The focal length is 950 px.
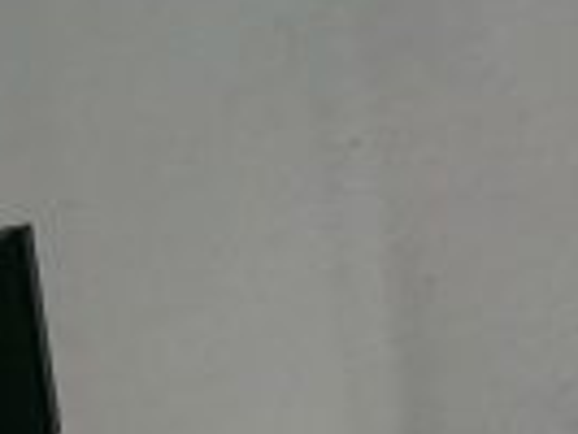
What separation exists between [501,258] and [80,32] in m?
0.121

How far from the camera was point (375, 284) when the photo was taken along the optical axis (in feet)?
0.810

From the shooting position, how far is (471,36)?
234 mm

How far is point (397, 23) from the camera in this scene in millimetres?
234

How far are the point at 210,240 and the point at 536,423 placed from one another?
100mm

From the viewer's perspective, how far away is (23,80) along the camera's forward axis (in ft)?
0.791

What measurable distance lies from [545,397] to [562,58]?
0.091 metres

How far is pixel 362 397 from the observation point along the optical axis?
0.829 ft

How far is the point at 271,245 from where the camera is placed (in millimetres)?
246

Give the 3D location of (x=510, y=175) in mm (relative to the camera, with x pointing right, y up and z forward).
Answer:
(58, 11, 240)

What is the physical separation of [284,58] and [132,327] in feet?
0.263

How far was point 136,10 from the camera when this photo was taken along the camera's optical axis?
23.7 cm

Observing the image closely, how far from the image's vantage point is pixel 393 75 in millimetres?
237

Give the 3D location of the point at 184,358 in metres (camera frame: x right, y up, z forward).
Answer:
(-0.026, -0.037, 0.253)

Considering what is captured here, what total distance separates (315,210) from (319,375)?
44 millimetres

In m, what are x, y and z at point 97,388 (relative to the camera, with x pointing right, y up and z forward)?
(-0.049, -0.045, 0.255)

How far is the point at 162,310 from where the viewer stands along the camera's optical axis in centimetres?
25.1
